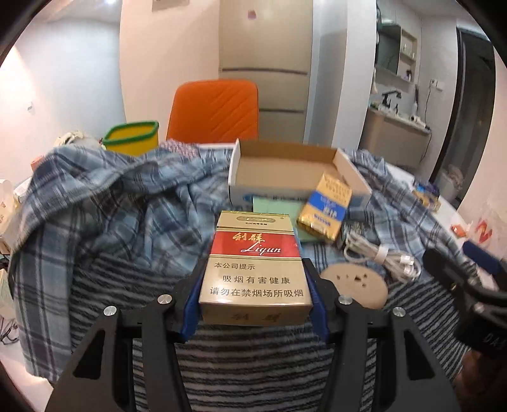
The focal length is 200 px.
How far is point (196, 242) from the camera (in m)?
0.24
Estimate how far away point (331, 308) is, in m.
0.07
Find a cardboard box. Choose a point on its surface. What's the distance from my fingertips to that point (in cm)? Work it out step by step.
Where the fingertips would meet: at (252, 262), depth ≈ 13.1 cm
Cardboard box: at (254, 282), depth ≈ 9.2 cm
Ahead = object depth - fingertip depth = 9.2 - 13.1 = -3.9 cm
Right of the fingertips ≈ 0.1 cm
Down from the fingertips ≈ 0.0 cm
Total distance = sqrt(ahead^2 + right^2 + down^2) = sqrt((-3.9)^2 + 0.1^2 + 0.0^2) = 3.9 cm
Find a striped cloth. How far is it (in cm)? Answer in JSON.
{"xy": [113, 228], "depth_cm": 19.5}
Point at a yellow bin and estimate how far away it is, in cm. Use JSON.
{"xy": [134, 139], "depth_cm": 34.3}
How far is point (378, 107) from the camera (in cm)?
103.4
